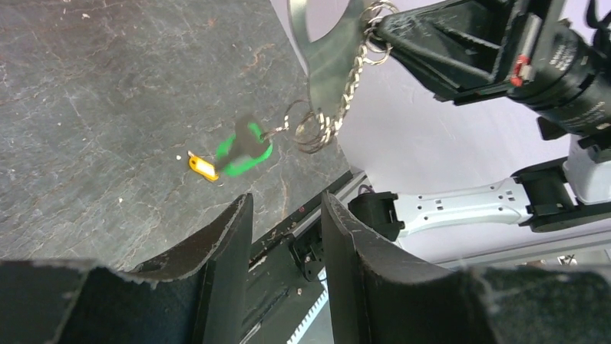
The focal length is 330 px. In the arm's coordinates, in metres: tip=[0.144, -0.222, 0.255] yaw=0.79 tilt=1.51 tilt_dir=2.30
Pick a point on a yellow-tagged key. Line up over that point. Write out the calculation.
Yellow-tagged key: pixel (203, 167)
Going straight down, the gripper lands at: (70, 291)
Offset right in the image ≈ 0.103 m
Offset up in the image ≈ 0.178 m
Image right, in the arm's axes = (cos(yaw), sin(yaw)) = (cos(0.79), sin(0.79)) = (0.704, 0.710)
Image up, in the arm's axes = (-sin(yaw), cos(yaw)) = (-0.710, 0.704)
Move = offset right · image right + offset up · image up = 0.103 · (0.704, 0.710) + 0.178 · (-0.710, 0.704) = (-0.054, 0.198) m
New position = tip + move = (0.144, -0.222) + (-0.054, 0.198) = (0.090, -0.024) m
Length of the move = √((-0.054)² + 0.198²) = 0.205 m
Lined up before the move (within 0.02 m)? 0.205 ≥ 0.02, so no
